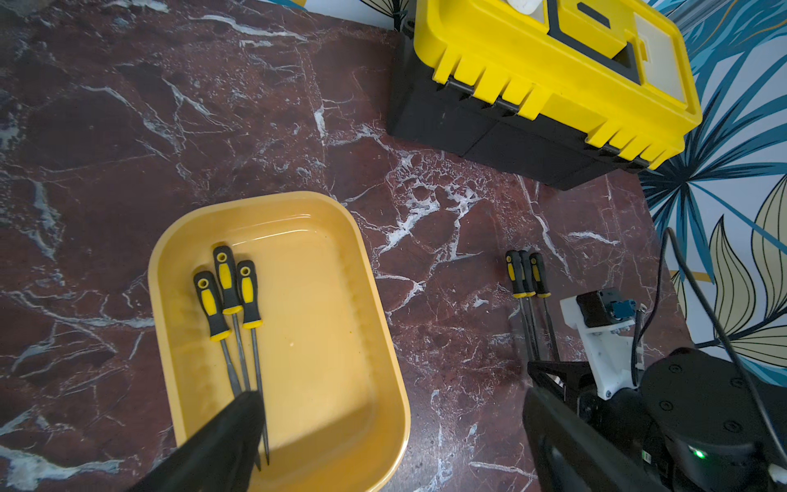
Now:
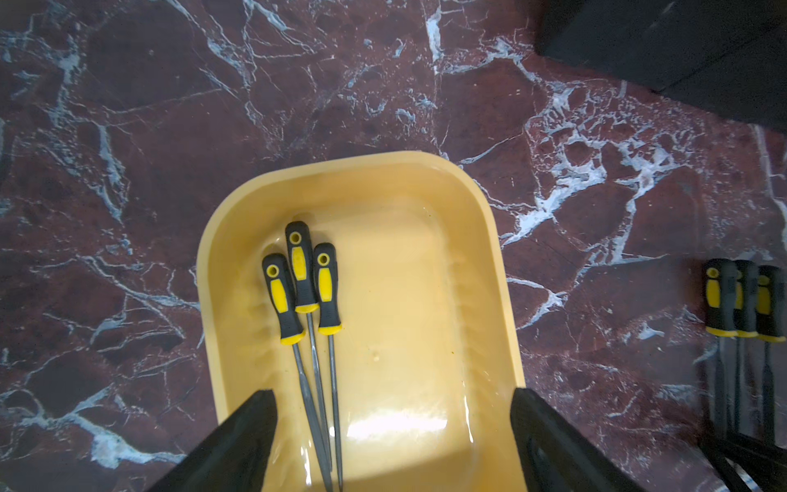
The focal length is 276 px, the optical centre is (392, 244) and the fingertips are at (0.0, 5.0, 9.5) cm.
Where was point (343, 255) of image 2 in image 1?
[261, 267]
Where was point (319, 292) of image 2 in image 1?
[242, 297]
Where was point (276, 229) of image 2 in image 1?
[205, 252]
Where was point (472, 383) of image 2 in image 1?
[366, 352]
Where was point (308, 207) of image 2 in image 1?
[231, 234]
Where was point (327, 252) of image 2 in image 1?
[248, 266]
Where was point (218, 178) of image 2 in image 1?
[151, 220]
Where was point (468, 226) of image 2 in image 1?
[348, 240]
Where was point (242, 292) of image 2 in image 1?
[177, 303]
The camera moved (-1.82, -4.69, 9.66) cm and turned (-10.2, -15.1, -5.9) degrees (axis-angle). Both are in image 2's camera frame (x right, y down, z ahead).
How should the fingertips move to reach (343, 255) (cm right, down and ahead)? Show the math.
Match in image 1: (261, 267)
Lens distortion: small
With the camera's turn undone = (261, 267) rotated by (10.2, 15.1, 5.9) degrees = (342, 209)
Parallax in y = 209 - 255 = -46 px
Pixels from centre = 209 - 244 = -35 px
Depth = (focal length * move down - pixels from centre * move ahead) / parallax = (276 * (-4.69) - (-35) * 9.66) / (-46) = (-1294.44 - (-338.1)) / (-46) = -956.34 / (-46) = 20.8 cm
Right of the camera = (x - centre x) * depth / focal length = (343 - 392) * 20.8 / 276 = -3.7 cm
Down from the camera = (y - centre y) * depth / focal length = (255 - 244) * 20.8 / 276 = 0.8 cm
From the fingertips = (right, down, depth) - fingertips = (-3.7, 0.8, 20.8) - (0.0, 5.0, 9.5) = (-3.7, -4.2, 11.3) cm
Between the fingers? no
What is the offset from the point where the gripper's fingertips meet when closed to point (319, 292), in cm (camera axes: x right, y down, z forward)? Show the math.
Match in image 1: (242, 297)
Lens distortion: small
With the camera's turn undone = (242, 297) rotated by (10.2, 15.1, 5.9) degrees = (326, 234)
Parallax in y = 234 - 292 = -58 px
Pixels from centre = 234 - 244 = -10 px
Depth = (focal length * move down - pixels from centre * move ahead) / parallax = (276 * (-4.69) - (-10) * 9.66) / (-58) = (-1294.44 - (-96.6)) / (-58) = -1197.84 / (-58) = 20.7 cm
Right of the camera ≈ -5.6 cm
Down from the camera ≈ 3.3 cm
From the fingertips = (right, down, depth) - fingertips = (-5.6, 3.3, 20.7) - (0.0, 5.0, 9.5) = (-5.6, -1.7, 11.2) cm
Between the fingers? no
